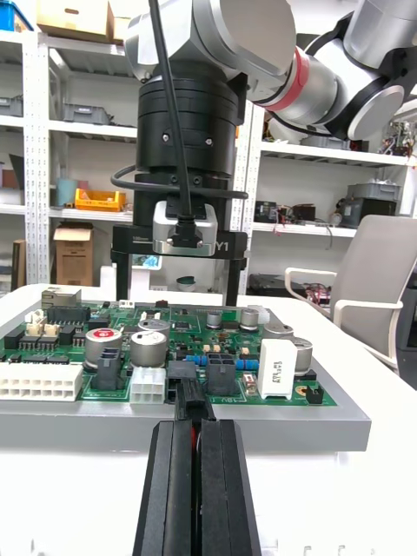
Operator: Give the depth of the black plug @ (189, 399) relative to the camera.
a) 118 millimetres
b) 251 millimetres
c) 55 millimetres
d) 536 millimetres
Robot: a
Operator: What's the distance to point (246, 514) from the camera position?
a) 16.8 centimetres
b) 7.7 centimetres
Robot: b
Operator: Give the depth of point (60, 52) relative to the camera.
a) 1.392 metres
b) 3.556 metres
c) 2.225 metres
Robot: c
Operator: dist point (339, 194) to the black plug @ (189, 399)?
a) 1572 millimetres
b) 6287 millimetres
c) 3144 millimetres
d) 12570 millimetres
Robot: c
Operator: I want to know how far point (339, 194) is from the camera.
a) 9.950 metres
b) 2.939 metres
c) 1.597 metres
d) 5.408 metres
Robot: b
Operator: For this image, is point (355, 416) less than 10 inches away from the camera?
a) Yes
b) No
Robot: a
